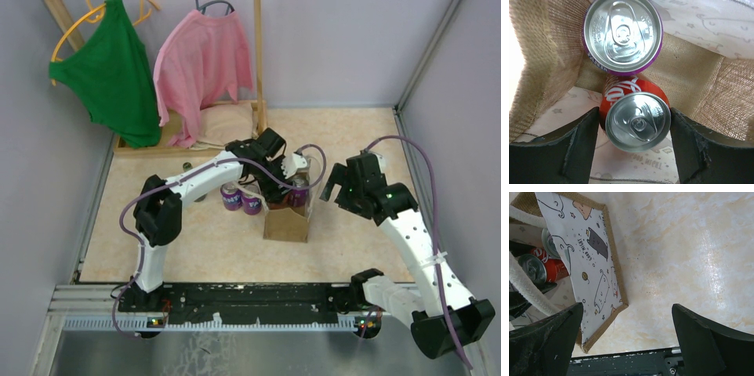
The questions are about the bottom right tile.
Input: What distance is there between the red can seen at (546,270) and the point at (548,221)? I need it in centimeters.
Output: About 10.0 centimeters.
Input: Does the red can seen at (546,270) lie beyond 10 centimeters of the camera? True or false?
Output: True
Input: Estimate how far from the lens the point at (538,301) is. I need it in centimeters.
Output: Its depth is about 14.4 centimeters.
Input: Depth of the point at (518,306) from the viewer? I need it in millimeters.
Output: About 169 millimeters from the camera.
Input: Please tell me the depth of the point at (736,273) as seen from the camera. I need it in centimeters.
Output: Close to 27.1 centimeters.
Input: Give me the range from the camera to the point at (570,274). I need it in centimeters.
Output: About 18.2 centimeters.
